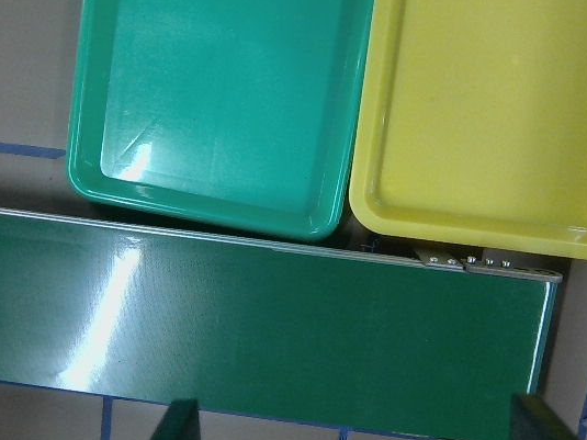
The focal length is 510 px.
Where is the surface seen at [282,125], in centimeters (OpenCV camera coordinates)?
(-1.0, -8.8, 47.6)

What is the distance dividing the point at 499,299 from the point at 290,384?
0.19m

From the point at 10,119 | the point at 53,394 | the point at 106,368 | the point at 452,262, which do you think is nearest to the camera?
the point at 452,262

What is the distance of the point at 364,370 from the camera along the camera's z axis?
0.43 metres

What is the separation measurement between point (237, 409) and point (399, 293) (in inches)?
6.86

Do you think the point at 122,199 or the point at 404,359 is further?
the point at 122,199

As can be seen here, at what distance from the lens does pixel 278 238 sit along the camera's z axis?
474 millimetres

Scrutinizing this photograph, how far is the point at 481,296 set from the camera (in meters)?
0.41

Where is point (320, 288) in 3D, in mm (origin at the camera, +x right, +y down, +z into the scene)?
(23, 57, 424)

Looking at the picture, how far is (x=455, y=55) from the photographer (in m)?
0.45

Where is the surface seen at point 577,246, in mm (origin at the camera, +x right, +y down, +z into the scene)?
(251, 23, 441)

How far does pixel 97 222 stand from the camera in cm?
43.6

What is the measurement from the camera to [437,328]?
0.42m

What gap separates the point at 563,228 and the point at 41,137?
50.1 cm

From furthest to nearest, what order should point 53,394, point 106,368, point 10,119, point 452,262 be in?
point 53,394 → point 10,119 → point 106,368 → point 452,262

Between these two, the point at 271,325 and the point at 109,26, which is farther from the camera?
the point at 109,26

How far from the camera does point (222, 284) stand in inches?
16.99

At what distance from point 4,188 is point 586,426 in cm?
62.4

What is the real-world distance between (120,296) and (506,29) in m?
0.41

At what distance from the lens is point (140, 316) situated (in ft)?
1.45

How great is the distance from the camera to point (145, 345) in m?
0.45

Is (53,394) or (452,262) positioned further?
(53,394)

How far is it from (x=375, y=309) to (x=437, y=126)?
0.18 m
